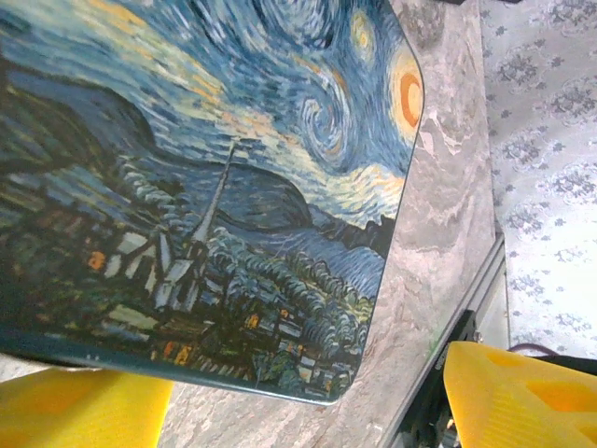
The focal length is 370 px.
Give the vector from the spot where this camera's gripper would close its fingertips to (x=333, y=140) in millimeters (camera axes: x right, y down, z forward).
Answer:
(7, -58, 7)

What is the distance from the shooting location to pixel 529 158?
55.0 cm

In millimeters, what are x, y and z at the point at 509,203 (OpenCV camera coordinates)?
(335, -33, 589)

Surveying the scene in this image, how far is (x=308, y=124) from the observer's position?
9.2 cm

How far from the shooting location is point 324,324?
0.331 feet

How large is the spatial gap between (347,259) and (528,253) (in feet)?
1.998

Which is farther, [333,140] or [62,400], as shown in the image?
[333,140]

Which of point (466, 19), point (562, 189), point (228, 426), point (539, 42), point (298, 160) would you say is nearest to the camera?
point (298, 160)

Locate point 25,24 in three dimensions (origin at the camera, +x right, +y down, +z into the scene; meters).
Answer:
(-0.036, -0.026, 0.047)

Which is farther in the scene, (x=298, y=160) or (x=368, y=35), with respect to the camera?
(x=368, y=35)

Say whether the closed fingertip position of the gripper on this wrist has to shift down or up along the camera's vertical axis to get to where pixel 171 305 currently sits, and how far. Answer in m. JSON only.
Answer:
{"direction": "up", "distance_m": 0.020}

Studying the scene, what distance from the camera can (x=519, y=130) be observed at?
1.786 ft

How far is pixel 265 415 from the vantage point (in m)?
0.189

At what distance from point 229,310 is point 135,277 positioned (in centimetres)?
2.2

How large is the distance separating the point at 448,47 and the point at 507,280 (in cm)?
43.1

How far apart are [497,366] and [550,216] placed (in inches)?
23.44

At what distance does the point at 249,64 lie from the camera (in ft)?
0.252

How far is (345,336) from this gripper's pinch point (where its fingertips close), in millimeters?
19

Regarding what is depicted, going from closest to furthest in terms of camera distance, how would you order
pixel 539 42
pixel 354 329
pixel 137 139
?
pixel 137 139 → pixel 354 329 → pixel 539 42

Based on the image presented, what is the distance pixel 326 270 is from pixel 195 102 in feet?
0.180

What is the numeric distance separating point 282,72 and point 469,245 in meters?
0.435

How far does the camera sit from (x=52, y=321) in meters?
0.052

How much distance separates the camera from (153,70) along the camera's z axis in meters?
0.061

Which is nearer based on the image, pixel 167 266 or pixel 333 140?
pixel 167 266

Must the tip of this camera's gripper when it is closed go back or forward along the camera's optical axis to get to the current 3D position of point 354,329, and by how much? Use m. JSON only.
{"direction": "forward", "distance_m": 0.018}

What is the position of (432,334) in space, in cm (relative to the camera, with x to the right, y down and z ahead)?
(13.1, 11.1, 36.9)

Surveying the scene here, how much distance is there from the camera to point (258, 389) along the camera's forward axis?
84 millimetres
